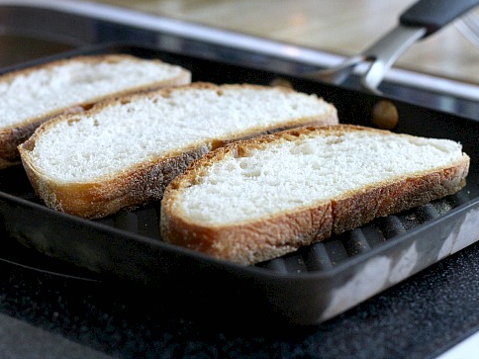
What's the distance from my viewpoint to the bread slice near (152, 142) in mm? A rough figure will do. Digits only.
617

